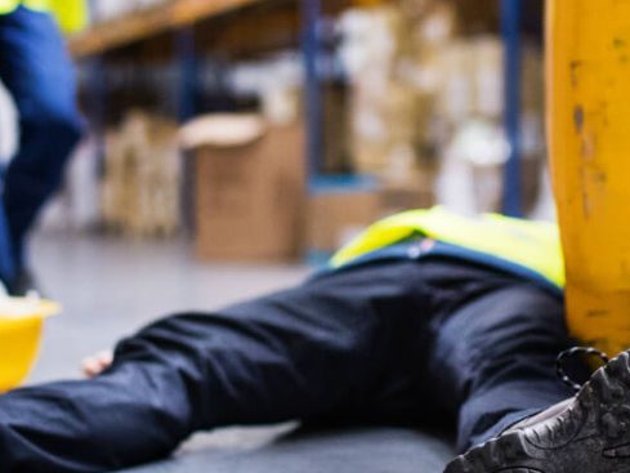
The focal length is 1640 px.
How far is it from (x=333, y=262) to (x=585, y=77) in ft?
2.16

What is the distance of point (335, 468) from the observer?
2.30 meters

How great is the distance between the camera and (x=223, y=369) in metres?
2.30

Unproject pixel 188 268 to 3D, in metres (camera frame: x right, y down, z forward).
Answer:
(-0.55, 0.14, 7.10)

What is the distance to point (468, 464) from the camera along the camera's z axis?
1713mm

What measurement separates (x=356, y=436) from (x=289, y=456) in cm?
19

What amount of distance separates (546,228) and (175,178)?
7.65m

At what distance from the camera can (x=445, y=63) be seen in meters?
6.23

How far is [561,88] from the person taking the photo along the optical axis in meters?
2.08

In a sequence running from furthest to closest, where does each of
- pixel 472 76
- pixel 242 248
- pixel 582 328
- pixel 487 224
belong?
pixel 242 248, pixel 472 76, pixel 487 224, pixel 582 328

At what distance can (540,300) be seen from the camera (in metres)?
2.29

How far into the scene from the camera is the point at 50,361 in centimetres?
362

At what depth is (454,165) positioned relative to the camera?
618 cm

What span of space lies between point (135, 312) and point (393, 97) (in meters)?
2.01

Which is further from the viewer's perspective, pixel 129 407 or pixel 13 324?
pixel 13 324

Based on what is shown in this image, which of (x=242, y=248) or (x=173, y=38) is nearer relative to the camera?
(x=242, y=248)

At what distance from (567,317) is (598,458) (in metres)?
0.54

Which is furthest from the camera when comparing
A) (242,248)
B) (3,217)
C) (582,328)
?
(242,248)

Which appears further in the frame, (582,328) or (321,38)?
(321,38)

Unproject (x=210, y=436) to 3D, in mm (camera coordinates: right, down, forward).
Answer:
(-167, 318, 2625)

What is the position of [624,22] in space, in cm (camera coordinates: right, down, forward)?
(38, -26, 201)

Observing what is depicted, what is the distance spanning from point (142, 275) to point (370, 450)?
14.2 feet

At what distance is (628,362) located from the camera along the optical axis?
1629mm
